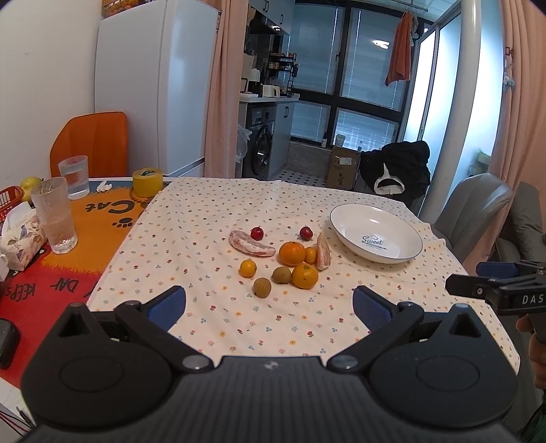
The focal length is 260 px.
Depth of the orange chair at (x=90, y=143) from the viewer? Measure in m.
0.940 m.

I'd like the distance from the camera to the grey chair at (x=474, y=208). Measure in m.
0.994 m.

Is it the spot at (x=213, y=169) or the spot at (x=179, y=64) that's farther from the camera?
The spot at (x=213, y=169).

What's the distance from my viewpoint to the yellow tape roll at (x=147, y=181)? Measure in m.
0.559 m.

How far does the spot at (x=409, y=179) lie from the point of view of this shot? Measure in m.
1.259 m.

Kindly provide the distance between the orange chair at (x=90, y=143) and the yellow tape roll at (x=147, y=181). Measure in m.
0.736 m.

